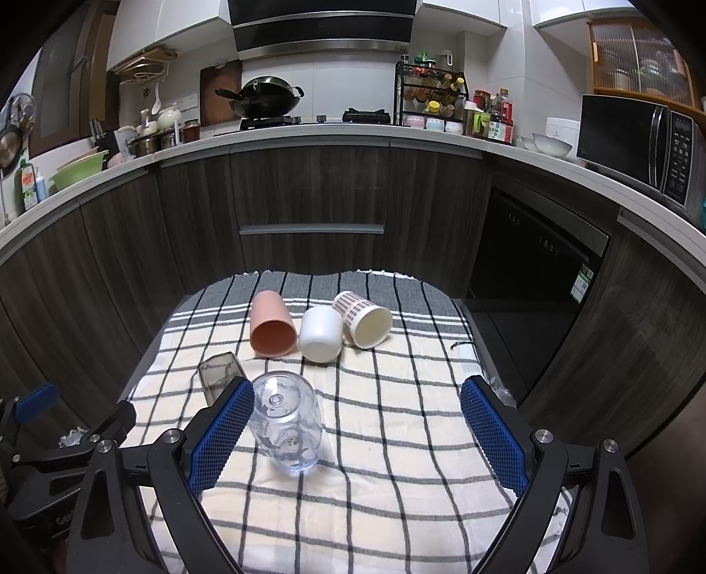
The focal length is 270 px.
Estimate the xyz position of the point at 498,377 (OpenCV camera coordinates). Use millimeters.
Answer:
(516, 269, 874)

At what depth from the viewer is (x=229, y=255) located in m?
1.092

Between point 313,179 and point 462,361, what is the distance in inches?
32.11

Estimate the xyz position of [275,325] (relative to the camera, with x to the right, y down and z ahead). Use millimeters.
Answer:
(-132, 35, 428)

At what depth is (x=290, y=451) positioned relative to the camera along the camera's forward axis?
217 millimetres

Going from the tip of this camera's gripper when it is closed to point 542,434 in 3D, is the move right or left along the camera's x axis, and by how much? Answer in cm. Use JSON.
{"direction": "right", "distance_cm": 5.9}

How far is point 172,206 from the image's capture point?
0.933 metres

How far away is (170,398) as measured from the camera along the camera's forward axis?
32.4 cm

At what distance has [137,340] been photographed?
825 millimetres

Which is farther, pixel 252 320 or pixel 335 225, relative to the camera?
pixel 335 225

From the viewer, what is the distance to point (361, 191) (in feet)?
3.115

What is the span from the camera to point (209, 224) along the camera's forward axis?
0.998 meters

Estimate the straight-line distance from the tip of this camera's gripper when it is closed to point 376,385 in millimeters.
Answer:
264

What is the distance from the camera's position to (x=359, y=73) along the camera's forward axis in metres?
1.070

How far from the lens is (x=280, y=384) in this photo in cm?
23.1

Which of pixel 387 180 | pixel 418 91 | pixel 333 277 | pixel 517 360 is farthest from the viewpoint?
pixel 418 91

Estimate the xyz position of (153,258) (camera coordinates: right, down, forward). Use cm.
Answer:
(-87.7, -19.2, 91.9)

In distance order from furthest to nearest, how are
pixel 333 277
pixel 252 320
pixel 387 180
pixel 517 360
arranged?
pixel 387 180, pixel 517 360, pixel 333 277, pixel 252 320

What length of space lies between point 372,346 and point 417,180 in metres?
0.739

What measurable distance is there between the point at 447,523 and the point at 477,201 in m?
1.056

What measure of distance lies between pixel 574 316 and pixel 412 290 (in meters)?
0.410

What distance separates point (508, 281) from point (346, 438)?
0.776 m

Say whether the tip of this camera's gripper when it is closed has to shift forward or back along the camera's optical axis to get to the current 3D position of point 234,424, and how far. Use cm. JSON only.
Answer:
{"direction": "back", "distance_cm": 4.1}

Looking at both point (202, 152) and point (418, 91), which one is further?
point (418, 91)

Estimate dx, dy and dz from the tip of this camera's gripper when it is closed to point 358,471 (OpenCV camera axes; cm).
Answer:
(0.1, 15.7, 14.3)

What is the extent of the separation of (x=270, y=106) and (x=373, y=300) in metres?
0.996
